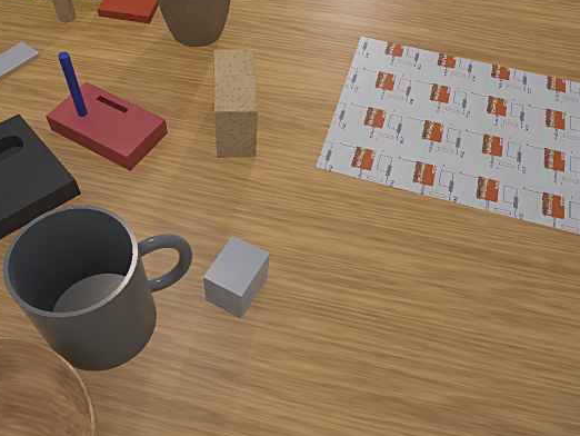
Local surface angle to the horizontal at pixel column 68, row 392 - 55 degrees
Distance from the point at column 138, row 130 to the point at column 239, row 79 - 4.2 in
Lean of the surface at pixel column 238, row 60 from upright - 90 degrees
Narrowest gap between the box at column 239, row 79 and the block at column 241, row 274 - 4.5 in
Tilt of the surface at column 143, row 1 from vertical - 88 degrees
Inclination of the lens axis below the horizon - 53 degrees
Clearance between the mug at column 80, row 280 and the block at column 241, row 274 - 0.5 in
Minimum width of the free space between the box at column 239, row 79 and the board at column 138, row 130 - 1.9 in
